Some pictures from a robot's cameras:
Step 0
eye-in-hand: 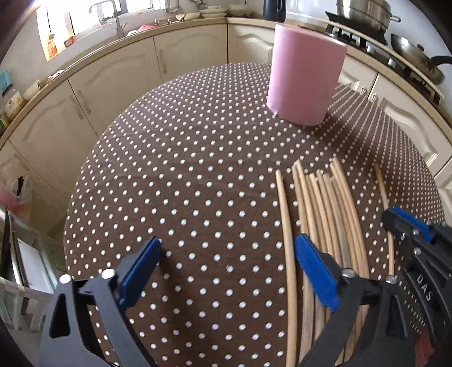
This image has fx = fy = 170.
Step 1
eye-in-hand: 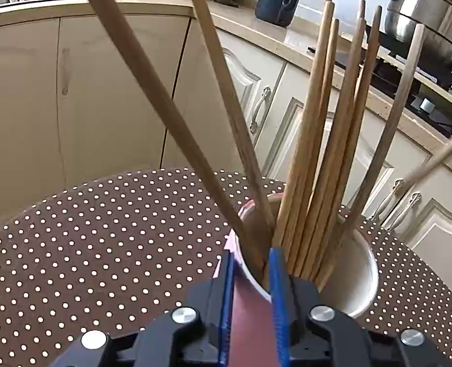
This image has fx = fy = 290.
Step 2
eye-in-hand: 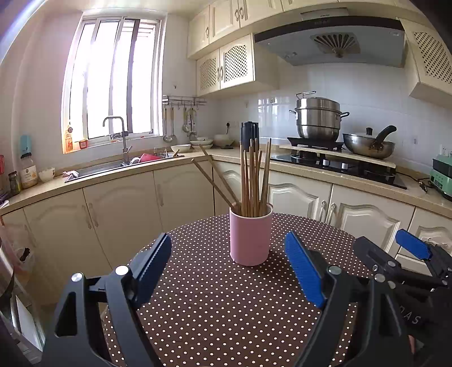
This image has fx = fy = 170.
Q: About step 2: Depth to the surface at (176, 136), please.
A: Approx. 159 centimeters.
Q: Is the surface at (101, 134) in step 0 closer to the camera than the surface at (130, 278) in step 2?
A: No.
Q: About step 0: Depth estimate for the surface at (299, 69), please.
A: Approx. 13 centimeters.
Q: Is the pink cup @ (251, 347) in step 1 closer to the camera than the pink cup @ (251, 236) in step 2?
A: Yes.
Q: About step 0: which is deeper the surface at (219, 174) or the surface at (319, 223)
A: The surface at (219, 174).
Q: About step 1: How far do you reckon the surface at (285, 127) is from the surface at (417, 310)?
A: Approx. 58 centimeters.
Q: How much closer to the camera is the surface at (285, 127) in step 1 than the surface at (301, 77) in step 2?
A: 34 centimeters.
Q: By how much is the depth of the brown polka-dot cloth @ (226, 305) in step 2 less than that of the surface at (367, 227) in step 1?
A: 11 centimeters.
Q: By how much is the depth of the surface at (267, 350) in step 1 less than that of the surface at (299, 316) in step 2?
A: 6 centimeters.
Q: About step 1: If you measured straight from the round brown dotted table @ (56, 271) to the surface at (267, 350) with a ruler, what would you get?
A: Approx. 17 centimeters.
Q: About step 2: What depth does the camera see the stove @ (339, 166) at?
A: Approx. 75 centimeters.
